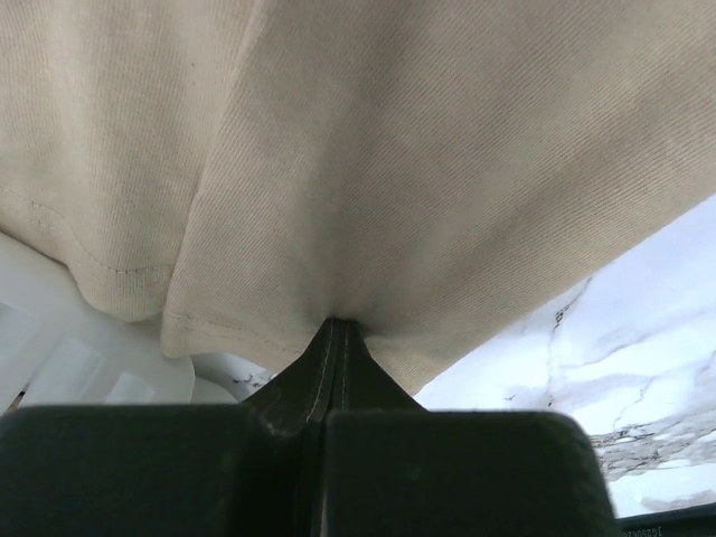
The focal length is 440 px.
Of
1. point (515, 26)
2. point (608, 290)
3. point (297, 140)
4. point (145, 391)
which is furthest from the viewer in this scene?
point (145, 391)

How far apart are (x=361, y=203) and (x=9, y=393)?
106mm

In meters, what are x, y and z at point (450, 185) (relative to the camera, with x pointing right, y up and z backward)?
(0.020, 0.019, -0.096)

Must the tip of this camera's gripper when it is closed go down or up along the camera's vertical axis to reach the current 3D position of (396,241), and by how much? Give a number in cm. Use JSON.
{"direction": "up", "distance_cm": 2.7}

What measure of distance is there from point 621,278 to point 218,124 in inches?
4.13

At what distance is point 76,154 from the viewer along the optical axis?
11.0cm

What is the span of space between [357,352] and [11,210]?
0.366 feet

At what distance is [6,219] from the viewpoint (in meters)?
0.131

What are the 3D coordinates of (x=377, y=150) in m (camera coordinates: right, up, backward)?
(0.004, 0.026, -0.094)

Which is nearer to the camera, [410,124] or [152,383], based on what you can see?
[410,124]

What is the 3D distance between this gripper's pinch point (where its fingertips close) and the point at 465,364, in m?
0.046

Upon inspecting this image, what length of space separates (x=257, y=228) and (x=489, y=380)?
0.334 feet

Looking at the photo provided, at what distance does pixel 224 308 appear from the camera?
13.4 centimetres

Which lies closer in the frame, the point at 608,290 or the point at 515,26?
the point at 515,26

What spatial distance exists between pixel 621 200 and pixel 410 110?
4.6cm

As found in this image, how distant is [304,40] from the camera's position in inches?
3.14

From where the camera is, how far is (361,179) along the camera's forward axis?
0.099 metres

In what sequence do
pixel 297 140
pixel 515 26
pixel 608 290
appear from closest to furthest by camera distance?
1. pixel 515 26
2. pixel 297 140
3. pixel 608 290

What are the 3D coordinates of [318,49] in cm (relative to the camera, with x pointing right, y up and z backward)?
(-0.8, 4.1, -8.0)

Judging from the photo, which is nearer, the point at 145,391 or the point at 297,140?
the point at 297,140

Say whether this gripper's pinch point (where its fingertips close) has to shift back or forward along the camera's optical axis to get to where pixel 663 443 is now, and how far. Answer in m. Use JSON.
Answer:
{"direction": "forward", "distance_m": 0.020}

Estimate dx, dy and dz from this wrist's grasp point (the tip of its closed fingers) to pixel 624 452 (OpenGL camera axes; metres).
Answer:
(0.116, -0.056, -0.031)

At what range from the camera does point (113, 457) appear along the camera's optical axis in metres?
0.031

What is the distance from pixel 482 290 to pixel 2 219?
142 mm

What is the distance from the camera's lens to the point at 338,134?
3.62 inches

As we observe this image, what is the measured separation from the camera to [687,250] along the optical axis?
10.1 cm

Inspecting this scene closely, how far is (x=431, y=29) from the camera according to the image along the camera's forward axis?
0.076 meters
